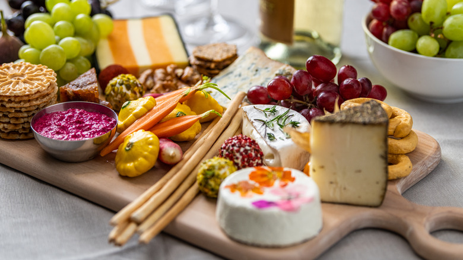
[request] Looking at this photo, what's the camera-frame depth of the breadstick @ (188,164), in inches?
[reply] ~21.9 inches
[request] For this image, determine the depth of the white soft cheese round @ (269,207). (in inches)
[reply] ~18.8 inches
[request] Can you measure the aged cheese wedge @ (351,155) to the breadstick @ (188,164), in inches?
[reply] ~5.2 inches
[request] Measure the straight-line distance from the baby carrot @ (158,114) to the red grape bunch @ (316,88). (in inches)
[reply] ~5.6 inches
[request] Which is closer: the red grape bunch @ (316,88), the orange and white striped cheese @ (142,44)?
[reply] the red grape bunch
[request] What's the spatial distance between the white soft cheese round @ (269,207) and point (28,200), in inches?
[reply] ~8.0 inches
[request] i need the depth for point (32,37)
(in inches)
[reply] ~26.4 inches
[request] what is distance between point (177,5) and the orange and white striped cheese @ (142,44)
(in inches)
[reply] ~8.0 inches
